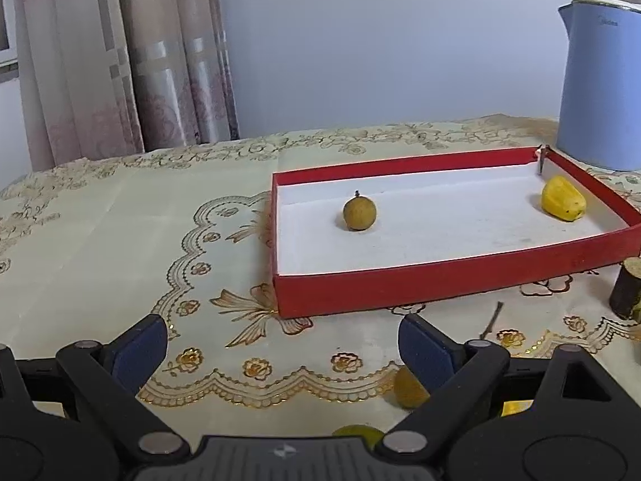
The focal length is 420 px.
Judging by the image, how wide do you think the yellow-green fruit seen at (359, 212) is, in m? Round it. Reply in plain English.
A grasp on the yellow-green fruit seen at (359, 212) requires a jaw opening of about 0.03 meters.
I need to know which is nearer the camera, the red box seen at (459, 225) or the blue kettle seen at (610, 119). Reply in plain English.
Of the red box seen at (459, 225) and the blue kettle seen at (610, 119), the lower depth value goes to the red box.
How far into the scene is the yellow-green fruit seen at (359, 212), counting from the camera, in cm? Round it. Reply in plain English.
In camera coordinates, the yellow-green fruit seen at (359, 212) has a depth of 35 centimeters.
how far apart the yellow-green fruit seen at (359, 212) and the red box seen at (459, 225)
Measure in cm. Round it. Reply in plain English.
The distance of the yellow-green fruit seen at (359, 212) from the red box seen at (459, 225) is about 9 centimeters.
